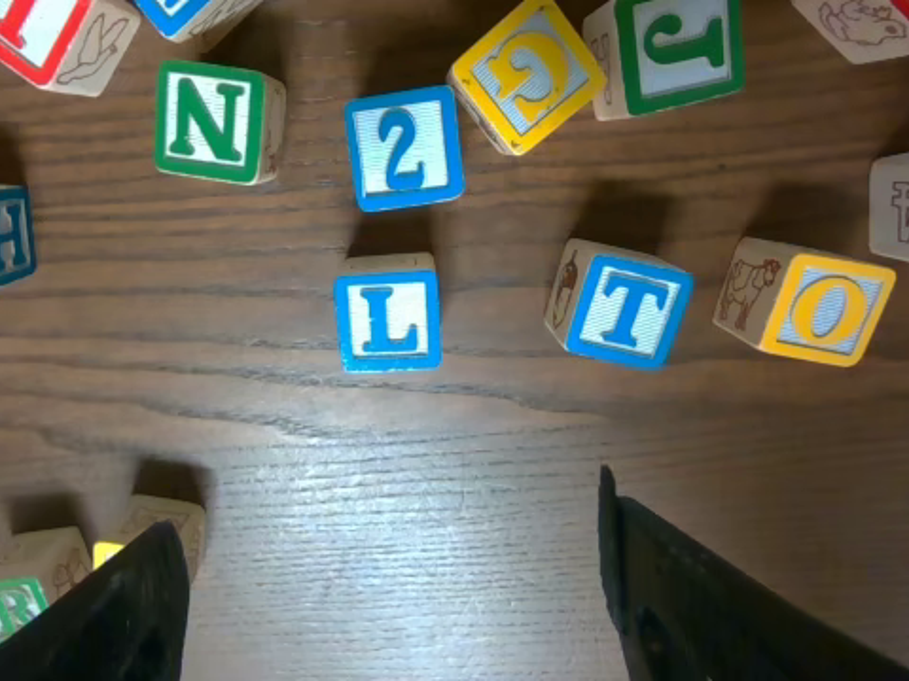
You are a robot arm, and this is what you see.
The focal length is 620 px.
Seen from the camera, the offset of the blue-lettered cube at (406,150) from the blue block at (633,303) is 6.5cm left, 4.1cm up and 0.9cm back.
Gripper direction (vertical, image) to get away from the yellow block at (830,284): down.
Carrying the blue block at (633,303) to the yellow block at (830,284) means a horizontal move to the right in the frame.
